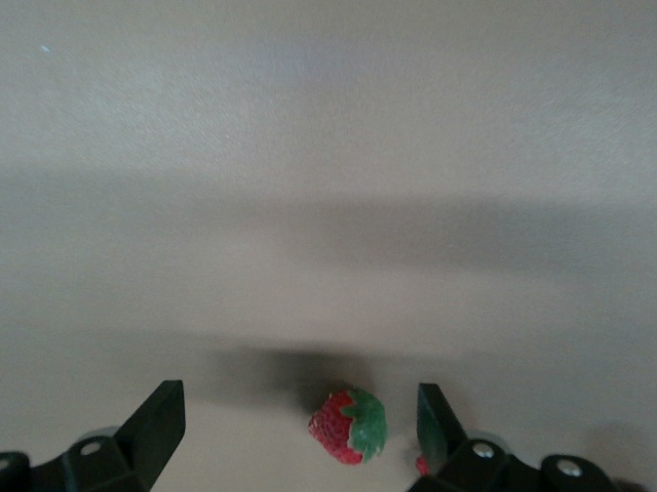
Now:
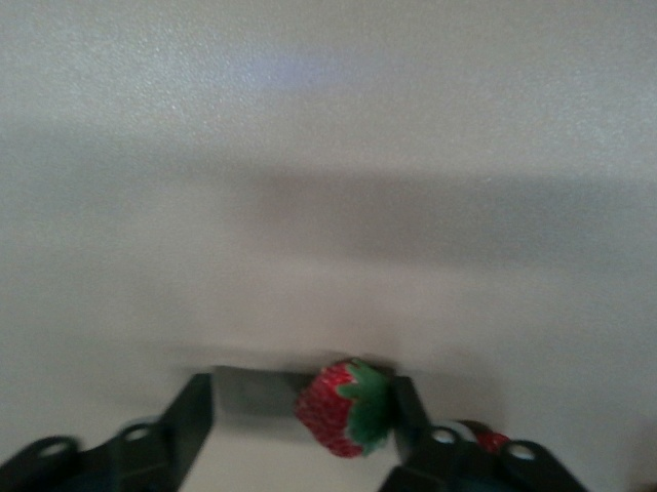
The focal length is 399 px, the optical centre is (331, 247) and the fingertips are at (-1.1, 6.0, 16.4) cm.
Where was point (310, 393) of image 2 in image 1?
[319, 414]
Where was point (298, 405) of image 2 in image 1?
[311, 424]
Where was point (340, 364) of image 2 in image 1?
[343, 390]
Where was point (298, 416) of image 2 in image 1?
[311, 432]
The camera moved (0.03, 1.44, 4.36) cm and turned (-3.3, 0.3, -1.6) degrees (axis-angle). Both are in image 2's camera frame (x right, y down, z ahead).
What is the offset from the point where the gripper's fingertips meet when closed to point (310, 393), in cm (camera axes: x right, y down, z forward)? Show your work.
Same point in image 1: (319, 414)
Lens distortion: small
Corrected for the turn = (319, 414) rotated by (3.3, -0.3, 1.6) degrees = (313, 387)
Shift in y = 387 - 393 = -6 px, too small to triangulate
Depth: about 14.4 cm
Right of the camera = (x - centre x) * depth / focal length = (310 - 331) * 14.4 / 399 = -0.8 cm
Down from the camera = (y - centre y) * depth / focal length = (393 - 247) * 14.4 / 399 = 5.3 cm
From the fingertips = (right, down, depth) - fingertips = (-0.8, 5.3, 14.4) - (-1.1, 6.0, 16.4) = (0.3, -0.7, -2.0) cm
Between the fingers? yes
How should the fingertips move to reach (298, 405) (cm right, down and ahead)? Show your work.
Same point in image 1: (311, 424)
Lens distortion: small
Corrected for the turn = (311, 424) rotated by (3.3, -0.3, 1.6) degrees = (305, 397)
Shift in y = 397 - 405 = -8 px, too small to triangulate
Depth: about 14.9 cm
Right of the camera = (x - centre x) * depth / focal length = (298 - 331) * 14.9 / 399 = -1.2 cm
Down from the camera = (y - centre y) * depth / focal length = (405 - 247) * 14.9 / 399 = 5.9 cm
From the fingertips = (right, down, depth) - fingertips = (-1.2, 5.9, 14.9) - (-1.1, 6.0, 16.4) = (-0.1, -0.1, -1.5) cm
Between the fingers? yes
